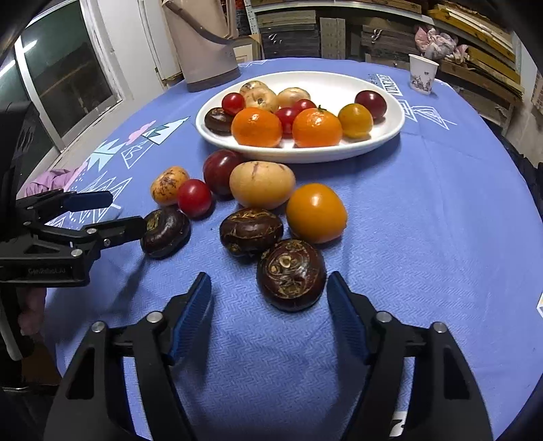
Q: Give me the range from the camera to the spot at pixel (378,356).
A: Around 0.051 metres
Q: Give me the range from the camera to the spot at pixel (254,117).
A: Around 0.167 metres
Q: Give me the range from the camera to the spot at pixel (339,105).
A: Around 0.250 metres
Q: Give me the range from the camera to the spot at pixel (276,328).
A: Around 0.110 metres
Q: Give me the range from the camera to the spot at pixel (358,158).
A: Around 0.185 metres
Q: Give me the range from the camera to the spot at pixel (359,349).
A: Around 0.063 metres
